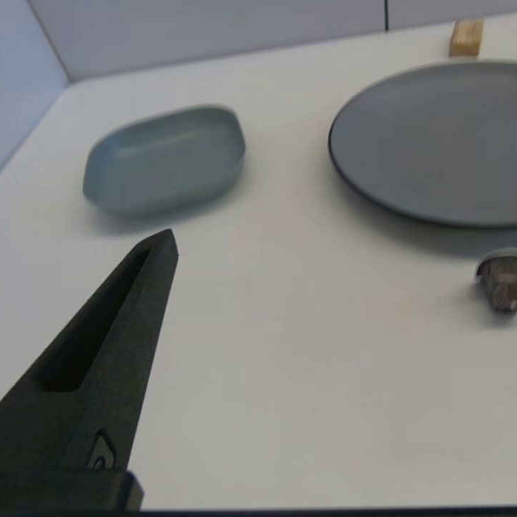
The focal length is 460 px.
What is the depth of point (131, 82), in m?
0.556
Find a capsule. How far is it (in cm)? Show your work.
Position in the image: (502, 281)
Opposite edges: (495, 250), (512, 313)
Size in the image = sqrt((512 - 495)^2 + (313 - 250)^2) = 65 px
Physical size ≈ 3.5 cm
Depth = focal length * physical size / size in the image = 460 * 3.5 / 65 = 24.8 cm
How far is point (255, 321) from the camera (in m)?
0.277
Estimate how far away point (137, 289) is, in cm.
9.5
